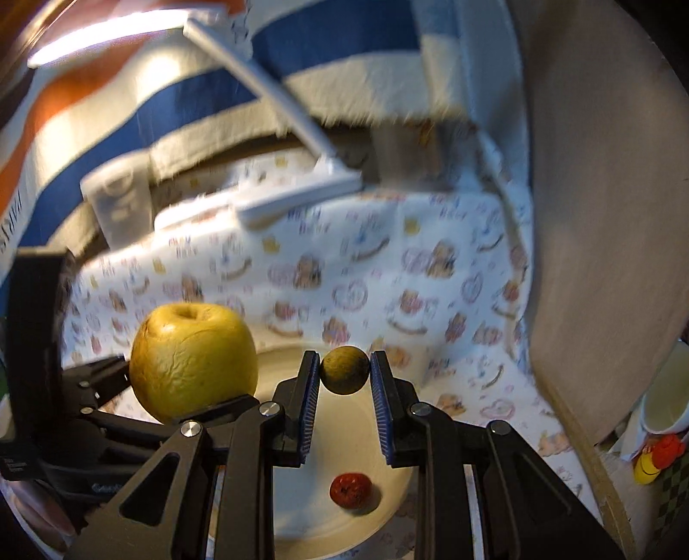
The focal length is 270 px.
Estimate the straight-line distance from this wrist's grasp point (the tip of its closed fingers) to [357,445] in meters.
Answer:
0.09

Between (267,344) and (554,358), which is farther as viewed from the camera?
(267,344)

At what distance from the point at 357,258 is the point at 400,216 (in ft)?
0.19

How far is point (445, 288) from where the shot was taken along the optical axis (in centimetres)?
24.7

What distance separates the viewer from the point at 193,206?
0.865ft

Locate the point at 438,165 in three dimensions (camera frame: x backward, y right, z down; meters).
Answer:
(-0.221, 0.089, -0.120)

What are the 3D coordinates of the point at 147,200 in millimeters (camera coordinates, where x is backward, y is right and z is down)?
(-246, -246, -113)

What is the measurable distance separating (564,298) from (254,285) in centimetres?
30.5

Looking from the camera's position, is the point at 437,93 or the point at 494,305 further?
the point at 494,305

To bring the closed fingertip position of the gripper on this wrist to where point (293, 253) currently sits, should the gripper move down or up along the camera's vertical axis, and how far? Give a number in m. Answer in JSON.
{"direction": "up", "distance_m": 0.072}

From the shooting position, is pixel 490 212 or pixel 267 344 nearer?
pixel 490 212

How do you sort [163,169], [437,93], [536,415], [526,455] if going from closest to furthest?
1. [526,455]
2. [437,93]
3. [536,415]
4. [163,169]

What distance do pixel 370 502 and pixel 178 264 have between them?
0.888 ft

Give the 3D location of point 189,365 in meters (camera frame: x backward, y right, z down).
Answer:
(-0.116, -0.081, 0.039)

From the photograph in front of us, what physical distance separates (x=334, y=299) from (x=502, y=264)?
18.7cm

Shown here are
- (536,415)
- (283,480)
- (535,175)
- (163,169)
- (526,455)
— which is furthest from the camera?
(163,169)

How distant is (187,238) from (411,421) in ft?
0.83

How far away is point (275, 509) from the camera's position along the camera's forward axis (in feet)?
0.43

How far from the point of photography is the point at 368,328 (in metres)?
0.27

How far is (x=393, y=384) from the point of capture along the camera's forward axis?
0.313 feet

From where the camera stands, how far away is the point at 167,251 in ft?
0.75

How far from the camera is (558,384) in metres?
0.19

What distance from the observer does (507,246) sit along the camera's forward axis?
245 millimetres

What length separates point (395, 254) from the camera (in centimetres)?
24.9

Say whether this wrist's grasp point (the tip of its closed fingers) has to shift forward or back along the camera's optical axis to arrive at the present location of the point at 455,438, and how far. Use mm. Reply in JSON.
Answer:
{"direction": "back", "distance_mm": 65}

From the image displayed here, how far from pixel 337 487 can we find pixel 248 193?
25.3 cm

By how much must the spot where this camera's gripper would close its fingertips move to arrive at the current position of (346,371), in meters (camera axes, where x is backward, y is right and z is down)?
(0.014, 0.000, 0.000)
